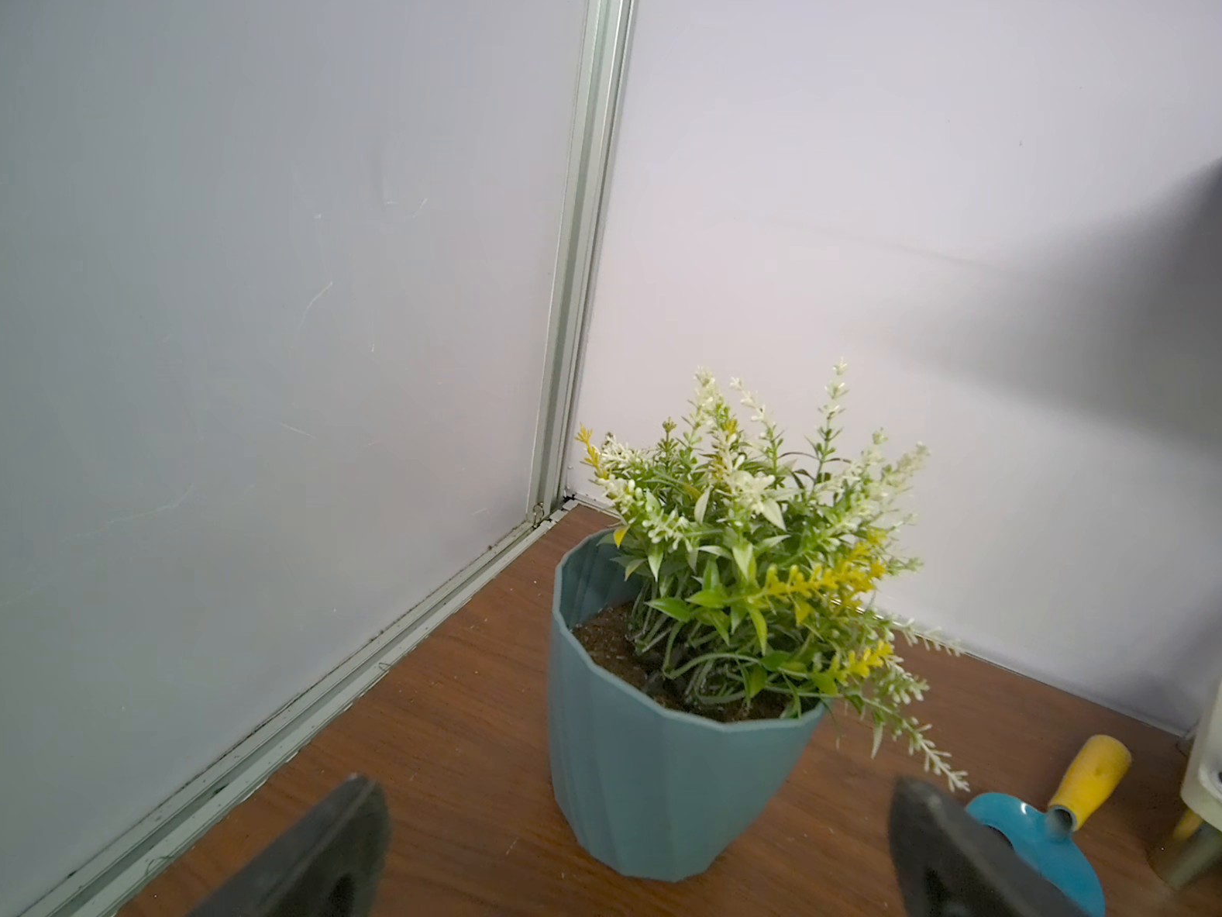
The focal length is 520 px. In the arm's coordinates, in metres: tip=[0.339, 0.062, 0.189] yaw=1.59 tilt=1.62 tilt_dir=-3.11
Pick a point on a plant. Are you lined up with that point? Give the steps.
Plant: pixel (755, 534)
Spot straight below the gripper: below the image
Offset right in the image ≈ 0.048 m
Offset up in the image ≈ 0.100 m
Image right, in the arm's axes = (cos(yaw), sin(yaw)) = (cos(1.59), sin(1.59)) = (-0.019, 1.000)
Image up, in the arm's axes = (-sin(yaw), cos(yaw)) = (-1.000, -0.019)
Move = offset right × image right + offset up × image up = 0.048 × (-0.019, 1.000) + 0.100 × (-1.000, -0.019) = (-0.101, 0.046) m
New position = tip + move = (0.339, 0.062) + (-0.101, 0.046) = (0.238, 0.108) m
Distance to move = √((-0.101)² + 0.046²) = 0.111 m
Lined up (within 0.02 m)? 0.111 ≥ 0.02, so no
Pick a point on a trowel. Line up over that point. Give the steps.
Trowel: pixel (1039, 834)
Spot straight below the gripper: below the image
Offset right in the image ≈ 0.271 m
Offset up in the image ≈ 0.124 m
Image right, in the arm's axes = (cos(yaw), sin(yaw)) = (cos(1.59), sin(1.59)) = (-0.019, 1.000)
Image up, in the arm's axes = (-sin(yaw), cos(yaw)) = (-1.000, -0.019)
Move = offset right × image right + offset up × image up = 0.271 × (-0.019, 1.000) + 0.124 × (-1.000, -0.019) = (-0.129, 0.269) m
New position = tip + move = (0.339, 0.062) + (-0.129, 0.269) = (0.210, 0.331) m
Distance to move = √((-0.129)² + 0.269²) = 0.298 m
Lined up already (within 0.02 m)? 0.298 ≥ 0.02, so no
